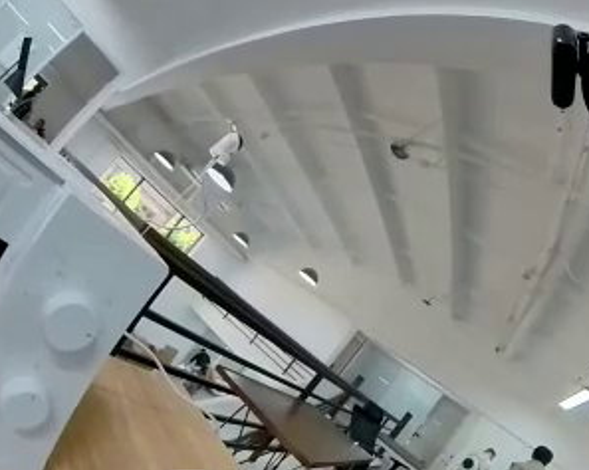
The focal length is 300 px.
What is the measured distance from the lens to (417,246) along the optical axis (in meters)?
5.131

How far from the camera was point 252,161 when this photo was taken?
631.7 cm

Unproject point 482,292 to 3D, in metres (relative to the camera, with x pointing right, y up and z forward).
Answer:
(3.093, -0.794, 4.334)

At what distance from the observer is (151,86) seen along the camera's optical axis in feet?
10.868

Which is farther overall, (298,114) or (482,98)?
(298,114)

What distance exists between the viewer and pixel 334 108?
13.284 feet

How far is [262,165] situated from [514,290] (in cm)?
498.6

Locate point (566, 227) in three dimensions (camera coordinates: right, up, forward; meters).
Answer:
(2.453, 0.255, 2.205)

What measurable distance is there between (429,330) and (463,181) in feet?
11.396

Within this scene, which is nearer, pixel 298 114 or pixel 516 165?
pixel 516 165

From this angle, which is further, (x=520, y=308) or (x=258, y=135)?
(x=258, y=135)

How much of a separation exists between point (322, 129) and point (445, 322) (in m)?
4.246

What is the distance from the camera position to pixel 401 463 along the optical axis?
7.437ft

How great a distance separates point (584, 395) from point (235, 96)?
22.685 ft

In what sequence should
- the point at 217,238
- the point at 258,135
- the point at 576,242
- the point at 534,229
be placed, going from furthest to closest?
the point at 217,238
the point at 258,135
the point at 534,229
the point at 576,242

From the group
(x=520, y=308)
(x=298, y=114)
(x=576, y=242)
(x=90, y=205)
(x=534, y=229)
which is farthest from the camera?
(x=298, y=114)

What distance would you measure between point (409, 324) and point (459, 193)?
3345 millimetres

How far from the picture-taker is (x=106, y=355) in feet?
0.680

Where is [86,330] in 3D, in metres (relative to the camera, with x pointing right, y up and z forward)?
(-0.150, -0.057, 0.188)

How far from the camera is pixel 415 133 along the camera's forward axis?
3.320m

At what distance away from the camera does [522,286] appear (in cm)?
320.2

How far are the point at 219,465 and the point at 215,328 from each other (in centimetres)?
693.3

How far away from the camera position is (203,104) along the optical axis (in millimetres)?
5647
